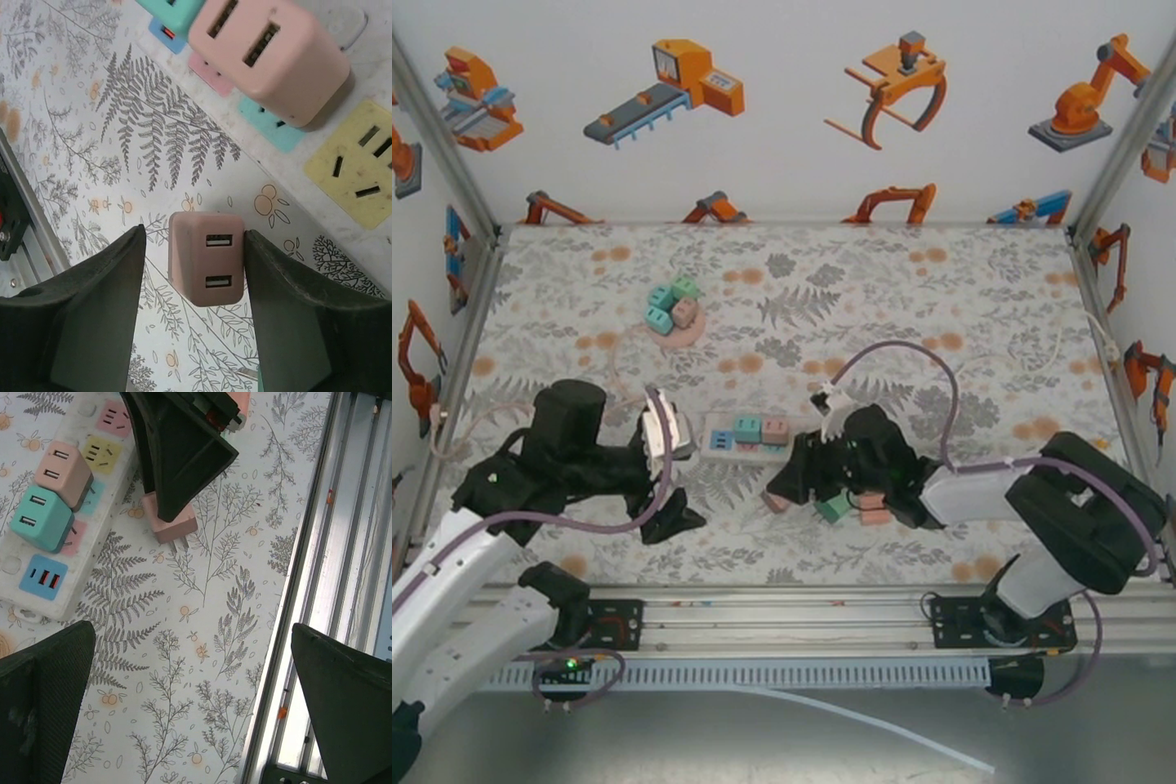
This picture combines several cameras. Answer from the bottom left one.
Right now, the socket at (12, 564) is 8.2 inches from the gripper tips.
